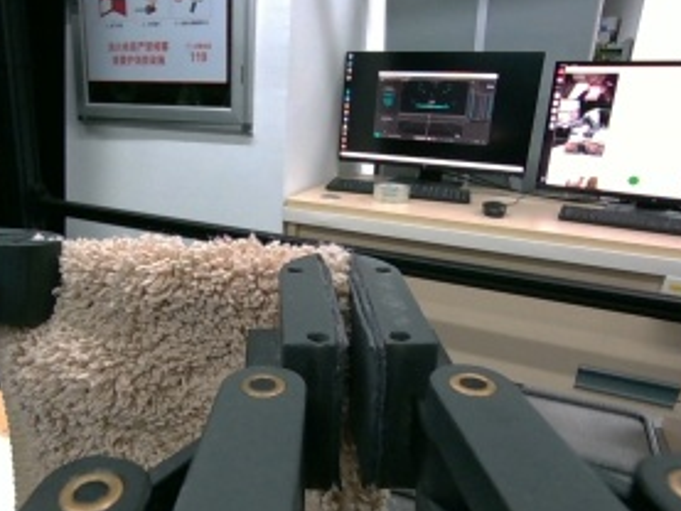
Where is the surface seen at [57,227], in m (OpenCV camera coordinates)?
(-0.853, -0.086, 1.531)

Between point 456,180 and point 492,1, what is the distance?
1.983ft

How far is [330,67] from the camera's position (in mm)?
1710

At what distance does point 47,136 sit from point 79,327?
1.526m

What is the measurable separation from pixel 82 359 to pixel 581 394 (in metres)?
1.464

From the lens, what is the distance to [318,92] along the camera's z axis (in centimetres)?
163.9

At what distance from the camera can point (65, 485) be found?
4.8 cm

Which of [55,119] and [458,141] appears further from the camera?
[458,141]

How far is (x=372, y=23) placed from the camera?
203.1 cm

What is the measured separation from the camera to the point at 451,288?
4.813 ft

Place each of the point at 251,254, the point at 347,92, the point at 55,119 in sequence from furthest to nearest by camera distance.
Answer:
the point at 347,92 → the point at 55,119 → the point at 251,254

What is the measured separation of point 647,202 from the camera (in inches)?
60.76

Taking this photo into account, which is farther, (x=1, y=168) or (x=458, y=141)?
(x=458, y=141)

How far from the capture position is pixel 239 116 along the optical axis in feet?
4.887

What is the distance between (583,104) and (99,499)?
67.26 inches

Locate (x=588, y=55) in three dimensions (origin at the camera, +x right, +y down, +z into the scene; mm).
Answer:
(784, -639, 1794)

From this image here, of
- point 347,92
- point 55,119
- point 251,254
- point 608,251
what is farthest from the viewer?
point 347,92

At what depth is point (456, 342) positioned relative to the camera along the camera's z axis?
1.496m

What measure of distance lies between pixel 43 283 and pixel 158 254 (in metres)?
0.035

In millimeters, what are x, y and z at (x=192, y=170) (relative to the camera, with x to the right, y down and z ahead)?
(-453, -259, 1599)

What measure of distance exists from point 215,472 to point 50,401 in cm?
12.3

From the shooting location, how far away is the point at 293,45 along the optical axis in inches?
56.40

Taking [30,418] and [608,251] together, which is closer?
[30,418]
